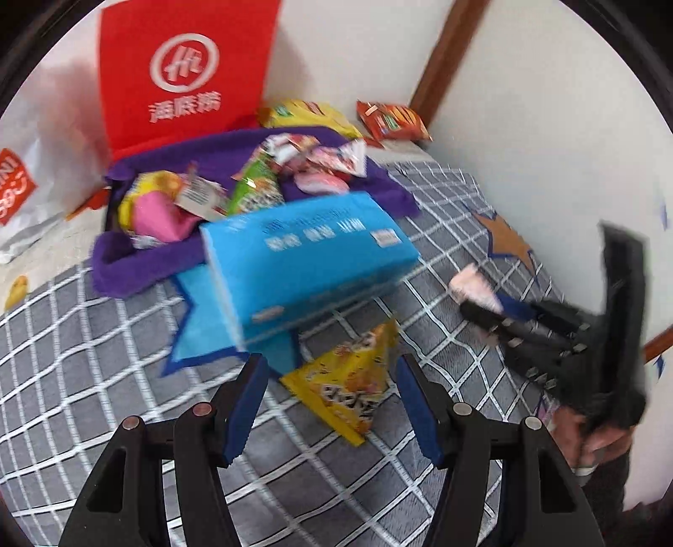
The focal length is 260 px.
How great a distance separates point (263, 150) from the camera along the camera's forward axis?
25.3cm

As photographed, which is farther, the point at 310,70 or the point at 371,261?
the point at 310,70

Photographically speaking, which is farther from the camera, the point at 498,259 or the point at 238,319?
the point at 498,259

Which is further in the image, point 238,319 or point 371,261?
point 371,261

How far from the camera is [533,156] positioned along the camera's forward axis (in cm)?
37.8

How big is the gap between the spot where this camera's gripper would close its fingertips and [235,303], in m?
0.063

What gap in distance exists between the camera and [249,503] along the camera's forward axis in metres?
0.119

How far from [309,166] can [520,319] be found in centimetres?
27.7

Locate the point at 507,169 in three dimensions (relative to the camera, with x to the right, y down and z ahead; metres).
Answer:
(0.410, -0.285, 0.450)

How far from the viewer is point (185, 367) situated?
0.532ft

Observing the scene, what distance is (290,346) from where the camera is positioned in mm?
195

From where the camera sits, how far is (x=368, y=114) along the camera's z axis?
463 millimetres

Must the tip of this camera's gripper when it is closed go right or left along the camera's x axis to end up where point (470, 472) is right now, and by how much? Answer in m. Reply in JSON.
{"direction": "right", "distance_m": 0.035}

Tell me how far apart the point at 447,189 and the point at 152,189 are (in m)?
0.443

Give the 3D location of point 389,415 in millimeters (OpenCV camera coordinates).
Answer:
(44, 93, 175)

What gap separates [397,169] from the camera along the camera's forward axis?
38.4cm

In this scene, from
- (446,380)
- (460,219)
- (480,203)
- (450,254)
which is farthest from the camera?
(480,203)

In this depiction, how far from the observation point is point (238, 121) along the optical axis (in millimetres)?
294

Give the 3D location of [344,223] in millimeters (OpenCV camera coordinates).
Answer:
(10, -52, 195)

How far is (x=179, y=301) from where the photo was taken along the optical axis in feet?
0.617

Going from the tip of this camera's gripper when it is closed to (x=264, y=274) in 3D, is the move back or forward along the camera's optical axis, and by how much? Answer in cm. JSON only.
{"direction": "forward", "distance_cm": 2.6}

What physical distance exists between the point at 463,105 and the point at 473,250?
453 mm

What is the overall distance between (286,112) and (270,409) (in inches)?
16.66

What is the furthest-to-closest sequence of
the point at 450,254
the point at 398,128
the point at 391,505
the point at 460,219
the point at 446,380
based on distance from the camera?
1. the point at 398,128
2. the point at 460,219
3. the point at 450,254
4. the point at 446,380
5. the point at 391,505

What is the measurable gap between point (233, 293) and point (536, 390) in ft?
1.112

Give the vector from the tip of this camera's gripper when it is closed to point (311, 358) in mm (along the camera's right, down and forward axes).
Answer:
(-15, 16, 63)

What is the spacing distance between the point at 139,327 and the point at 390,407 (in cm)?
21.0
